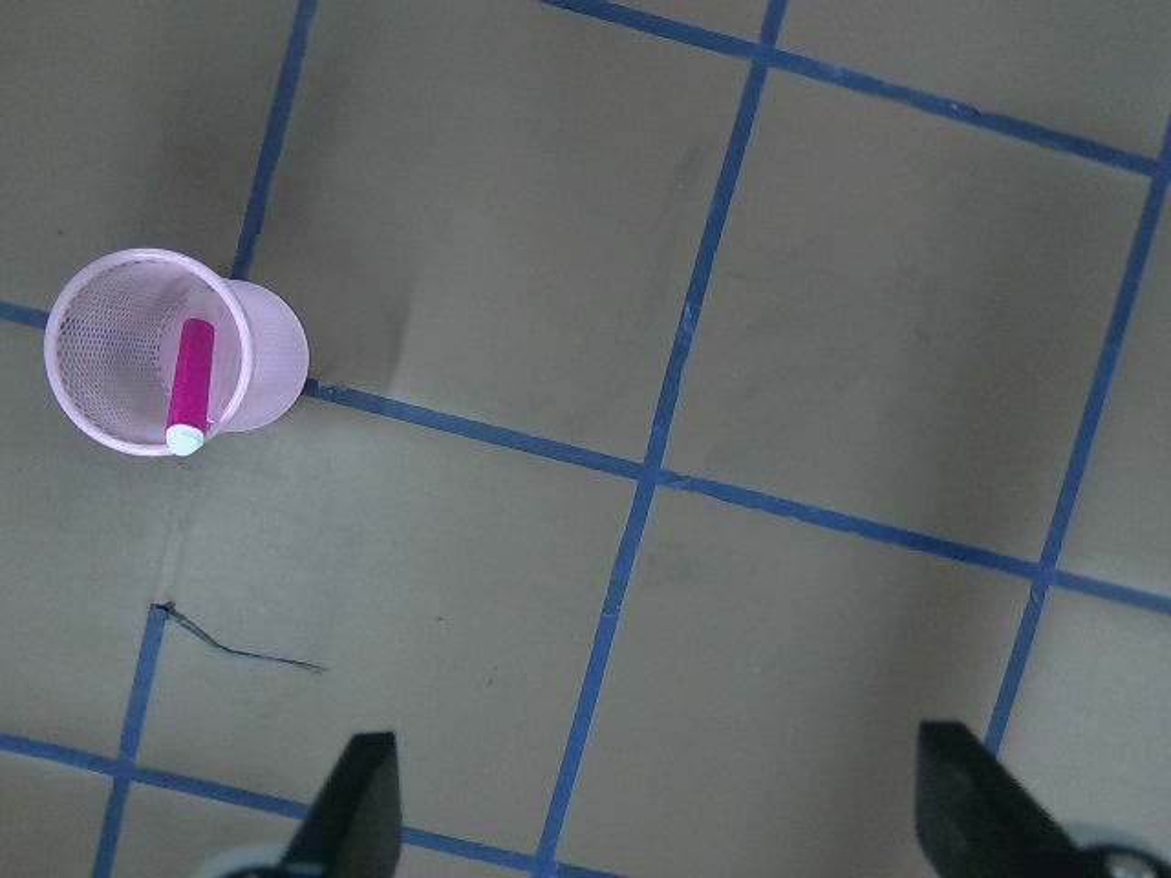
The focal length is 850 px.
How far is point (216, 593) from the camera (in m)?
0.480
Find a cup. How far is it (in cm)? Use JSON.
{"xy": [147, 348], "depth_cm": 44.9}
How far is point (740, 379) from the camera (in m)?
0.480
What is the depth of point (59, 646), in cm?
47.9
